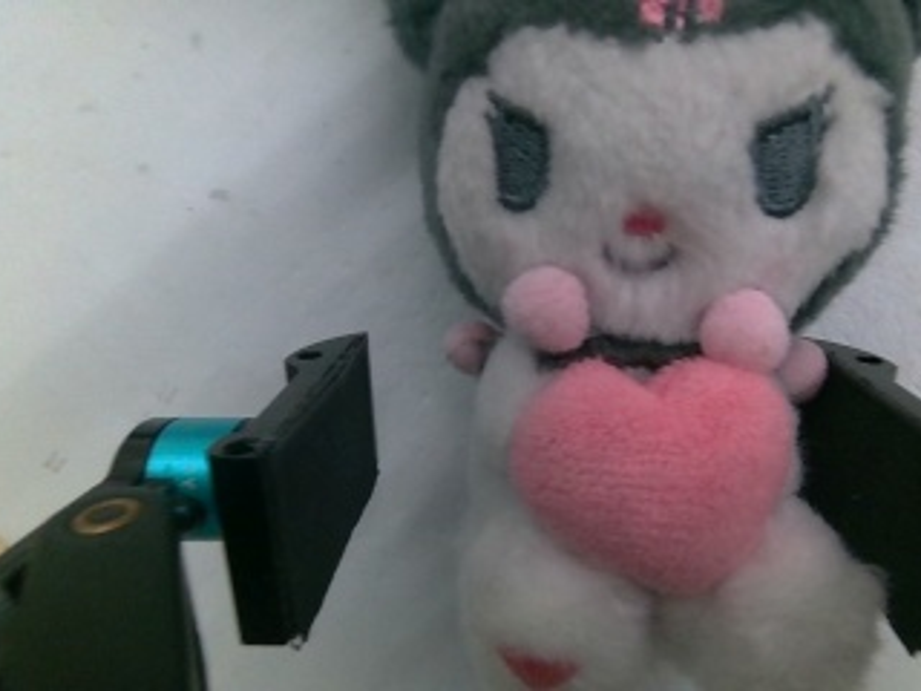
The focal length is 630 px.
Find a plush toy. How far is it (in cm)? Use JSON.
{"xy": [663, 136], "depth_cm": 5.5}
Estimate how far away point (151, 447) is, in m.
0.072
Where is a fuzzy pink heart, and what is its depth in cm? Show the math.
Position in the image: (651, 462)
Opposite edges: (516, 432), (775, 500)
Span in the image = √((775 - 516)² + (500 - 432)²) = 268 px
Actual span ≈ 2.4 cm
Depth = focal length · actual span / span in the image = 630 · 2.4 / 268 = 5.6 cm
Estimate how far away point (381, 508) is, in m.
0.117
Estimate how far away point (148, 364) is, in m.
0.120
